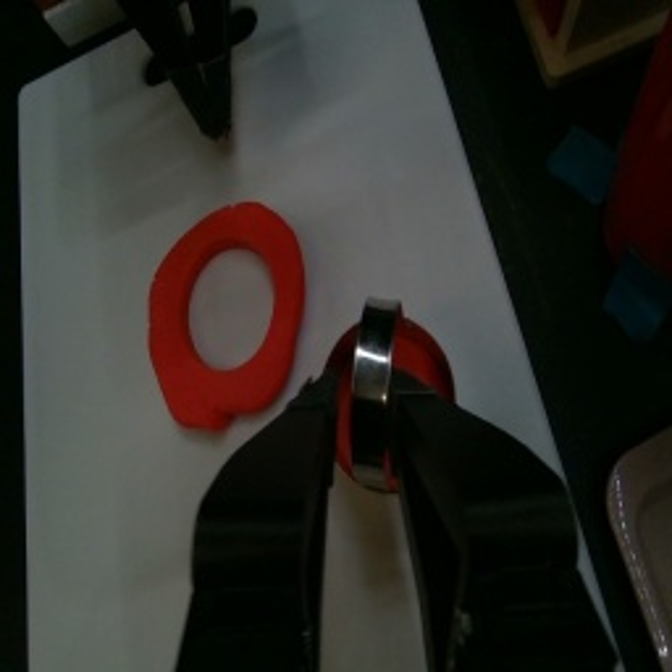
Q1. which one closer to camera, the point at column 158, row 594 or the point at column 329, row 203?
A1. Of the two, the point at column 158, row 594 and the point at column 329, row 203, the one nearest the camera is the point at column 158, row 594.

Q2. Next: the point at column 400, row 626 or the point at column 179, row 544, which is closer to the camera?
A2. Of the point at column 400, row 626 and the point at column 179, row 544, the shallower in depth is the point at column 400, row 626.

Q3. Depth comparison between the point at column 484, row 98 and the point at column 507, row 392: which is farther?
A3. Of the point at column 484, row 98 and the point at column 507, row 392, the more remote from the camera is the point at column 484, row 98.

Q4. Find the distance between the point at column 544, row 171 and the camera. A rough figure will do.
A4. The camera is separated from the point at column 544, row 171 by 0.20 m.

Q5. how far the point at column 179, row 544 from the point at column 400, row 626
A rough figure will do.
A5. The point at column 179, row 544 and the point at column 400, row 626 sit about 0.10 m from each other.

